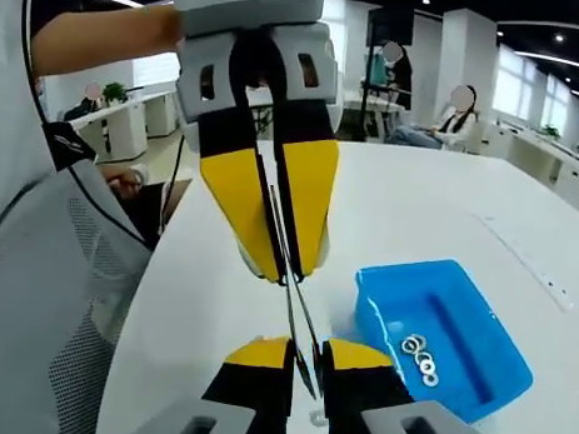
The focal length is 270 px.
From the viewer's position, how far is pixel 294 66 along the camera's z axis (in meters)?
0.108

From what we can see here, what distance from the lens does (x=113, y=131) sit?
279.5 centimetres

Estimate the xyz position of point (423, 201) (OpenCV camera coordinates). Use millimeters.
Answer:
(265, -31, 478)

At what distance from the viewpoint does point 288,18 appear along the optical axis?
11.2 centimetres

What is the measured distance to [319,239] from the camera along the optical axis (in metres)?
0.087

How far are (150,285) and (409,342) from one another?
291mm

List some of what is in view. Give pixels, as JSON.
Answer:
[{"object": "slim metal tweezers", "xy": [298, 340]}]

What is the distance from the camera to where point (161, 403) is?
161 mm

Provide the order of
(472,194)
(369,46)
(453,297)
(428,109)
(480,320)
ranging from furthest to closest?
(428,109) > (369,46) > (472,194) > (453,297) > (480,320)

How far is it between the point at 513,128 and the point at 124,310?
395.4cm

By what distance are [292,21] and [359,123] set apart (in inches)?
91.84

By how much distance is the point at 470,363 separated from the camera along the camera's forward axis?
183 millimetres

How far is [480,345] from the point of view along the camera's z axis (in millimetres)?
181

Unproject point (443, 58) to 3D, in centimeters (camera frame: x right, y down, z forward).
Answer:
(248.4, -268.0, 326.1)

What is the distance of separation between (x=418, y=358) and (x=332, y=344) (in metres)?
0.168

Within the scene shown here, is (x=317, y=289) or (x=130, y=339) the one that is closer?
(x=130, y=339)

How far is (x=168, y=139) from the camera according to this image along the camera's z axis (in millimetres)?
3693

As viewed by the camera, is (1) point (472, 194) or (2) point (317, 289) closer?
(2) point (317, 289)
